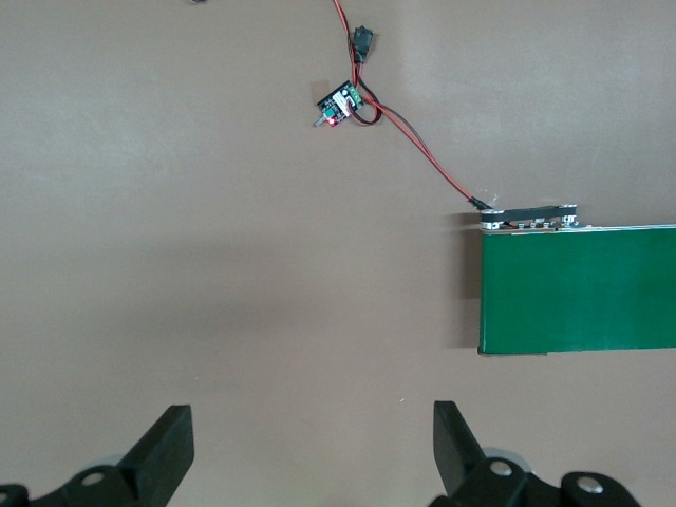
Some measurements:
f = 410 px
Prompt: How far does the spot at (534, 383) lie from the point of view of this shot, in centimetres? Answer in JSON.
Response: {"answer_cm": 58.3}

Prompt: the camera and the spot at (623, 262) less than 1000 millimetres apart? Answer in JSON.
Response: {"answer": true}

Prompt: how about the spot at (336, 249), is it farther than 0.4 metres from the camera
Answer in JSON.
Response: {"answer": true}

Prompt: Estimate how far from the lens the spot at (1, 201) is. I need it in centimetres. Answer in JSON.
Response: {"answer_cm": 55.9}

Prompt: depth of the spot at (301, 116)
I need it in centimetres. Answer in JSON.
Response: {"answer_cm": 51.9}

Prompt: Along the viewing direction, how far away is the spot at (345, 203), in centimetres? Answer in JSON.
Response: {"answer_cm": 54.0}

